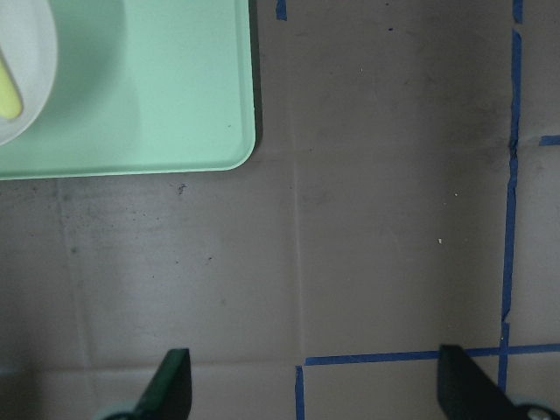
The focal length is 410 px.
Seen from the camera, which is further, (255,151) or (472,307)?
(472,307)

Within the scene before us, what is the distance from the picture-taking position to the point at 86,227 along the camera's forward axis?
438 mm

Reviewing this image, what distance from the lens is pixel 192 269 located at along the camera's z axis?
0.449m

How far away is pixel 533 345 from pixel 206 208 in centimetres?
40.8

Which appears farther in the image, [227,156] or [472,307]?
[472,307]

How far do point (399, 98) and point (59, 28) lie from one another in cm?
34.8

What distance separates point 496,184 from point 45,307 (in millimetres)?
513

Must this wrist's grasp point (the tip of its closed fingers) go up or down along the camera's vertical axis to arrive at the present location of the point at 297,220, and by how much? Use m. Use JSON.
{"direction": "up", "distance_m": 0.048}

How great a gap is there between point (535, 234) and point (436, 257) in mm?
112

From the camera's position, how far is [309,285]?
1.489 ft

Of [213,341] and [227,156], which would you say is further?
[213,341]

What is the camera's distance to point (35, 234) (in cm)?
43.9

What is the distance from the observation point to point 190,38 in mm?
404

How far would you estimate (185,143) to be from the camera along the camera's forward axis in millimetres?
422

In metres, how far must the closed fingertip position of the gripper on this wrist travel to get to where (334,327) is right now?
0.316

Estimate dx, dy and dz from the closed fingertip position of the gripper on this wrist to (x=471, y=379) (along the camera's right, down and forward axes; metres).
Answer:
(0.044, -0.008, -0.040)

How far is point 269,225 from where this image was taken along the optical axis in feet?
1.446

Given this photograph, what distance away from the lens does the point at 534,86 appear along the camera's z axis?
416 mm

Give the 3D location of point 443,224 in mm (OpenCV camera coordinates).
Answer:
(176, 14, 442)

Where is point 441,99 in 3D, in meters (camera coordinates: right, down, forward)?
(0.165, -0.116, 0.418)

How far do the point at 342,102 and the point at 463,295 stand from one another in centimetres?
25.4

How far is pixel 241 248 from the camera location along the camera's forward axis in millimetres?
445

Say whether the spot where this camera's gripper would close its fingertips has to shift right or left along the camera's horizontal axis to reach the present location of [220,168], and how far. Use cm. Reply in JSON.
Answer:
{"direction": "left", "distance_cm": 7.5}

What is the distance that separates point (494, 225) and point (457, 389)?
0.363m

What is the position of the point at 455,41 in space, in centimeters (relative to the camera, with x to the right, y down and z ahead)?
(17.5, -17.1, 40.7)
